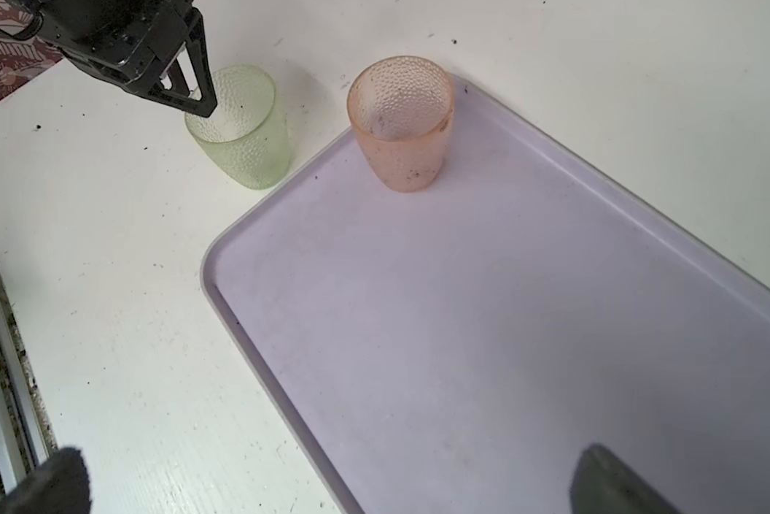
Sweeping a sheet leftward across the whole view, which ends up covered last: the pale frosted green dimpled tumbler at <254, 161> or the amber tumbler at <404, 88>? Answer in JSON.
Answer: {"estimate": "the pale frosted green dimpled tumbler"}
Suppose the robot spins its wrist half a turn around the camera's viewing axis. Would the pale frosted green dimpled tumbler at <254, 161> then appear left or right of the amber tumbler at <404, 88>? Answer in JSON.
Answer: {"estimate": "right"}
